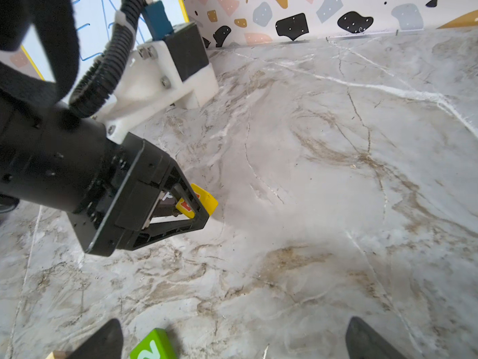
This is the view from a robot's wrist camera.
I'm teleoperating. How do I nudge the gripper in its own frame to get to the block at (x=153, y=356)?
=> Move 6.7 centimeters left, 10.0 centimeters down and 4.9 centimeters forward.
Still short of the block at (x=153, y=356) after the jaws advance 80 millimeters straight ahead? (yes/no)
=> no
